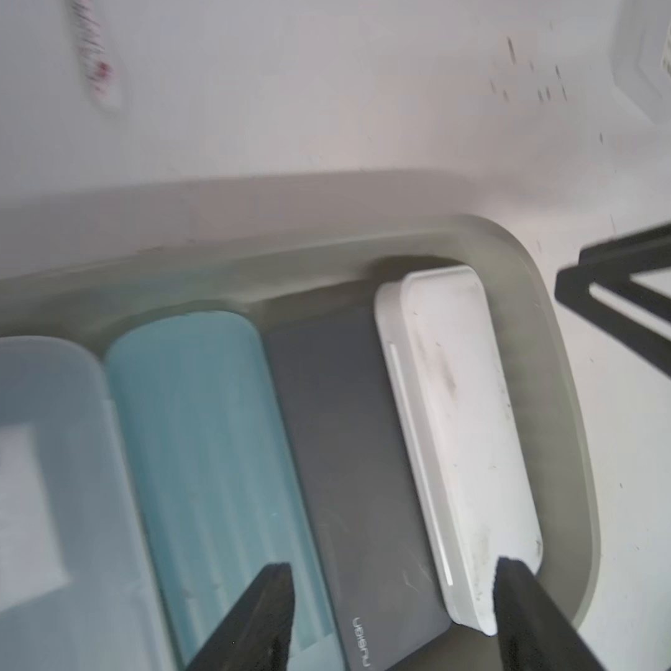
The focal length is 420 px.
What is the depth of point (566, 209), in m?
0.379
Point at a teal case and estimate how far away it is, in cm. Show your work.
Pixel: (187, 366)
Edge pixels: (144, 527), (299, 488)
Size in the image = sqrt((299 - 144)**2 + (527 - 488)**2) = 160 px
Real size ~ 7.8 cm
Distance = focal length * real size / size in the image = 420 * 7.8 / 160 = 20.5 cm
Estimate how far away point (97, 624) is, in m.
0.176
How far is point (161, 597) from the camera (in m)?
0.196
